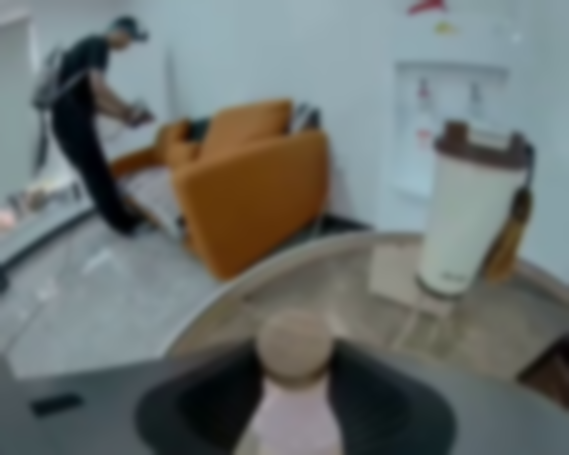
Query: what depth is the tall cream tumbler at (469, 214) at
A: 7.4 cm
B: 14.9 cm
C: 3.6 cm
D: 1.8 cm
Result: B
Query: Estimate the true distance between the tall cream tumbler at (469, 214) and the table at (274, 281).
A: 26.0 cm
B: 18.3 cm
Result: A
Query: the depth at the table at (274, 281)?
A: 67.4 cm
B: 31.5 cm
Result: B
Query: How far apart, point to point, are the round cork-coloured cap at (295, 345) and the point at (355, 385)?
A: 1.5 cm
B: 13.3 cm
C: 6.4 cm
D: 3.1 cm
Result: D
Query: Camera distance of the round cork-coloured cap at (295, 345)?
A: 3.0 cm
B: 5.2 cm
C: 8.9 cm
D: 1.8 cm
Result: C
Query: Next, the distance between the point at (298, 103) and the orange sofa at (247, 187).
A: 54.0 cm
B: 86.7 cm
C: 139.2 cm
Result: A
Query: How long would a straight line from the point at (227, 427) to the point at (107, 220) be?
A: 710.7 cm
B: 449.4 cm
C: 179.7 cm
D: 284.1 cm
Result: C
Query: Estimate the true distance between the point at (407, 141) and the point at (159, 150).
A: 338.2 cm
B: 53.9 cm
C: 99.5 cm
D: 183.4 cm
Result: D
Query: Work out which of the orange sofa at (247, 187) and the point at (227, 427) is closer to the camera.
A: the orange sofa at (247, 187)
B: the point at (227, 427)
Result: B
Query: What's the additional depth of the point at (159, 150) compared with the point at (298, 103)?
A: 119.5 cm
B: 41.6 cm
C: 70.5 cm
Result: C
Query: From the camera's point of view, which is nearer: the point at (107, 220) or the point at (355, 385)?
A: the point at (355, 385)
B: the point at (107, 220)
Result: A
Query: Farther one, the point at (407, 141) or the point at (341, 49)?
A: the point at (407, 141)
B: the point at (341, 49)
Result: B
